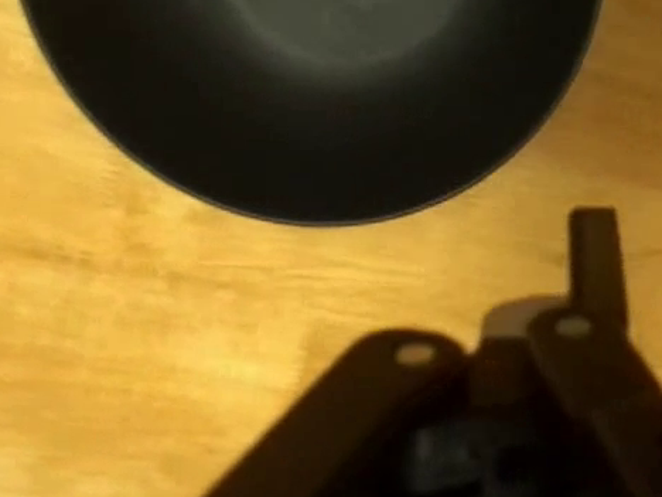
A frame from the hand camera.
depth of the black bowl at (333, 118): 375 mm
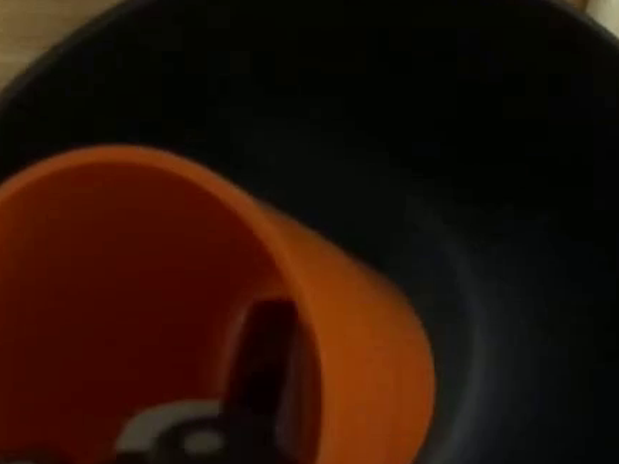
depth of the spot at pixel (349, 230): 252 mm
